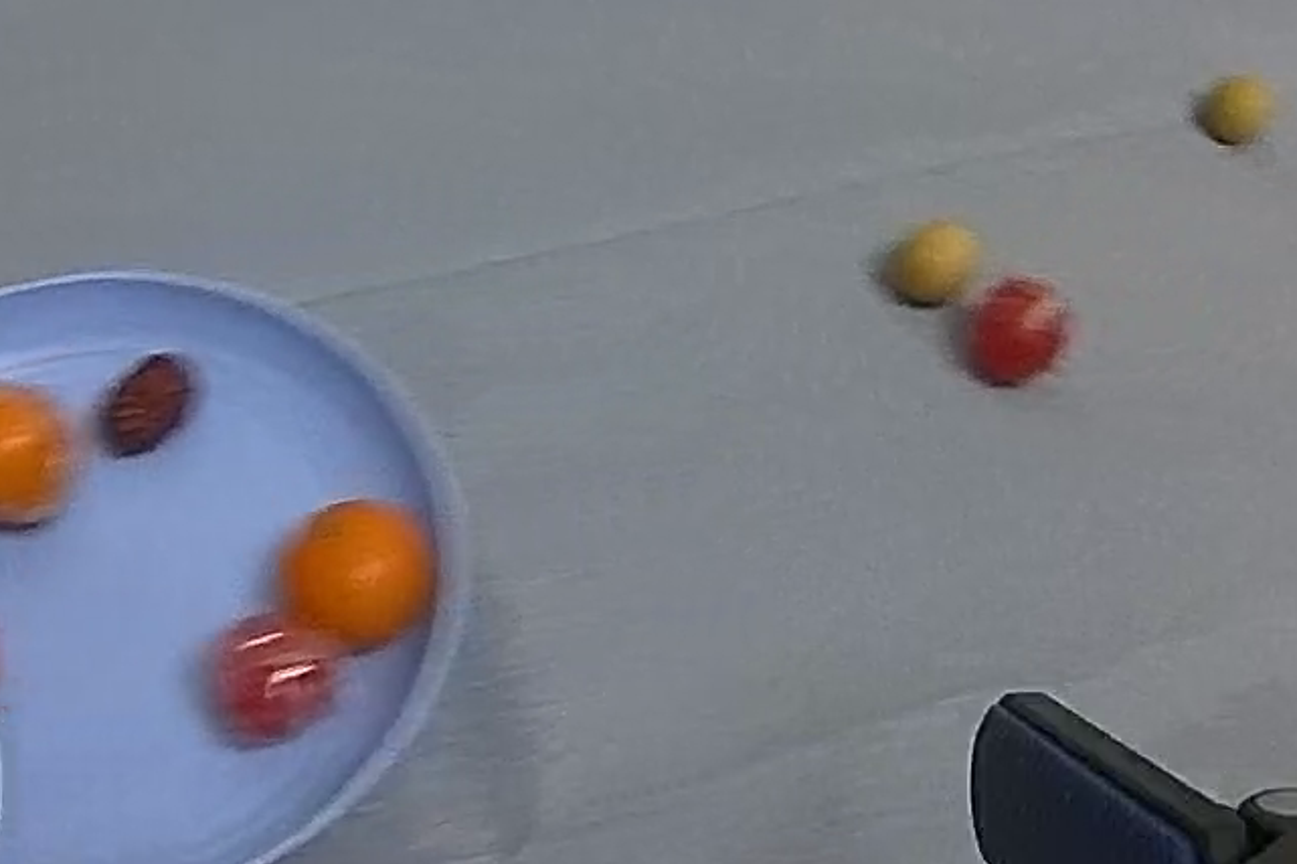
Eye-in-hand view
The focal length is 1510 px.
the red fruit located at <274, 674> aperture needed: 3.1 centimeters.
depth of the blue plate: 35.1 centimeters.
